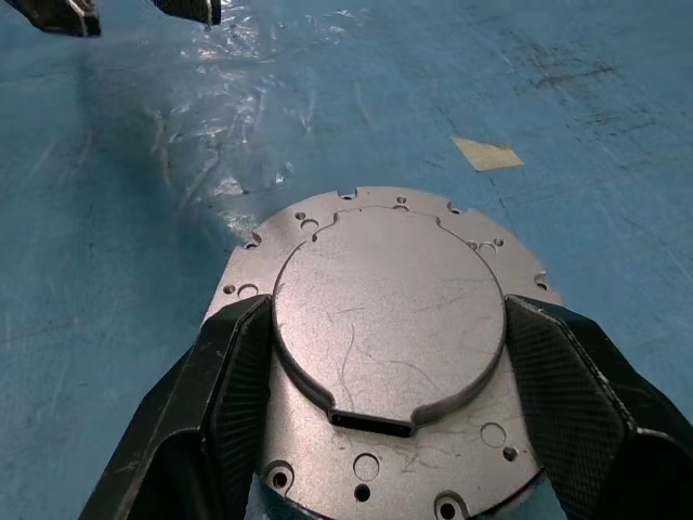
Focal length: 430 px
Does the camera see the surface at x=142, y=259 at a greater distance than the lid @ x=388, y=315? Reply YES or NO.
YES

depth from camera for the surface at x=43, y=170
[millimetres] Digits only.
207

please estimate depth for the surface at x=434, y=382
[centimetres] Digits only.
8.2

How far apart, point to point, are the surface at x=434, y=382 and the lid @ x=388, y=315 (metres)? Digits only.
0.017

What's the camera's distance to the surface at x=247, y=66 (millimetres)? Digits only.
254

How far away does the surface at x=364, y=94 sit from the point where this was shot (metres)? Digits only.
0.235

